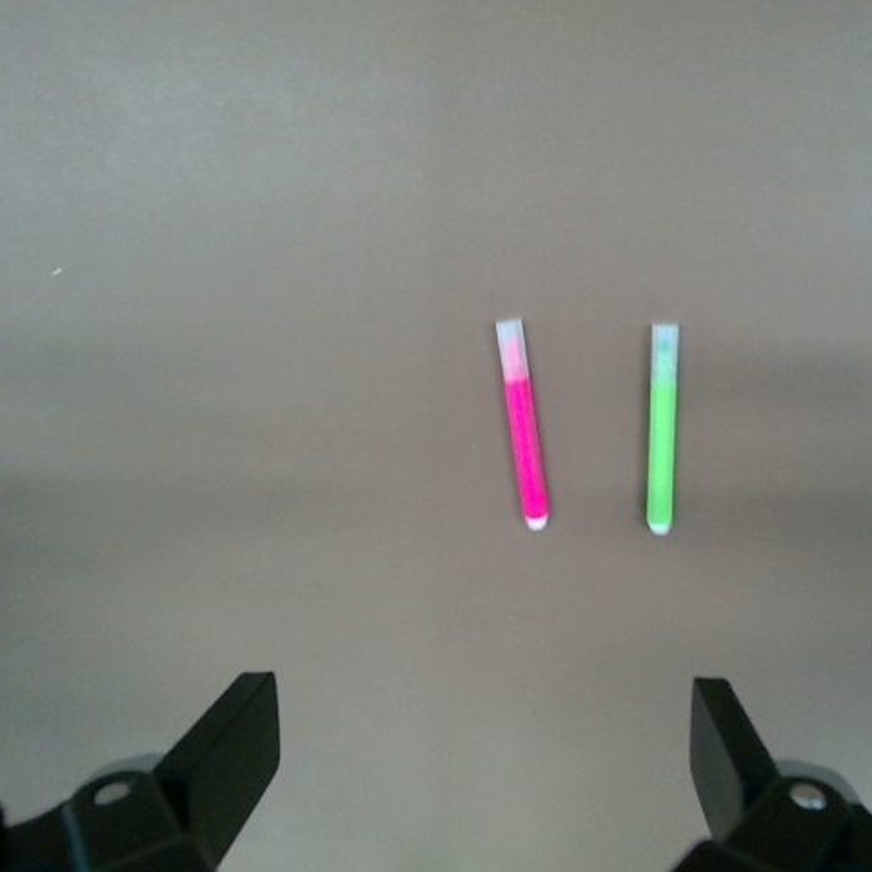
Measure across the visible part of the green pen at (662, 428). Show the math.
True span ≈ 13.3 cm
Opposite edges: (659, 535), (665, 324)
Span in the image = √((665 − 659)² + (535 − 324)²) = 211 px
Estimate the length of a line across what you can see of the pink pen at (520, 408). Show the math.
True span ≈ 13.4 cm
Opposite edges: (508, 320), (538, 528)
Span in the image = √((538 − 508)² + (528 − 320)²) = 210 px
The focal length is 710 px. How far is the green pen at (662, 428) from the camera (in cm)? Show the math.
Distance from the camera = focal length × true span / span in the image = 710 × 13.3 / 211 = 44.8 cm
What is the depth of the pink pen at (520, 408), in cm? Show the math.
Distance from the camera = focal length × true span / span in the image = 710 × 13.4 / 210 = 45.3 cm
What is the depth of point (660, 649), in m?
0.485
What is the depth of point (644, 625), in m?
0.480
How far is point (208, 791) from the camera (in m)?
0.118
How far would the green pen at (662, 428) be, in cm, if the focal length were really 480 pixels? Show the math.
Distance from the camera = focal length × true span / span in the image = 480 × 13.3 / 211 = 30.3 cm
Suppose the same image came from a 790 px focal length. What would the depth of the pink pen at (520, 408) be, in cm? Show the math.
Distance from the camera = focal length × true span / span in the image = 790 × 13.4 / 210 = 50.4 cm
